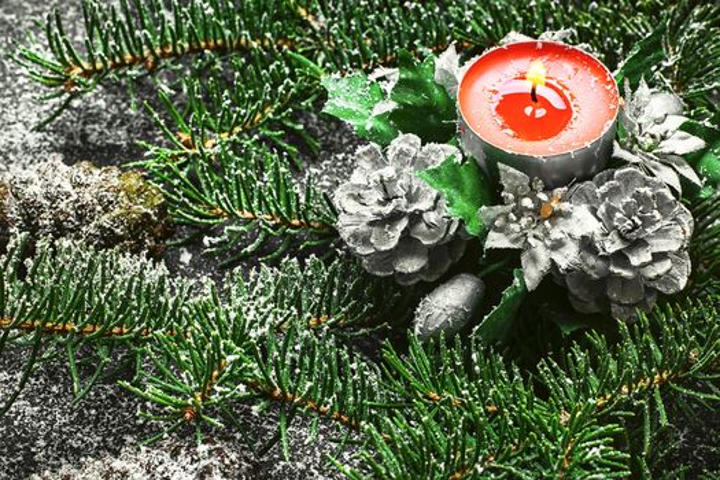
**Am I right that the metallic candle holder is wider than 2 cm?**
Yes.

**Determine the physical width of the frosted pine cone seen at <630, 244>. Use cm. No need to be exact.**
3 cm.

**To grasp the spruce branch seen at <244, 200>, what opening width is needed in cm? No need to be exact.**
3 cm.

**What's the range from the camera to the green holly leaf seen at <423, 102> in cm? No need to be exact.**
42 cm.

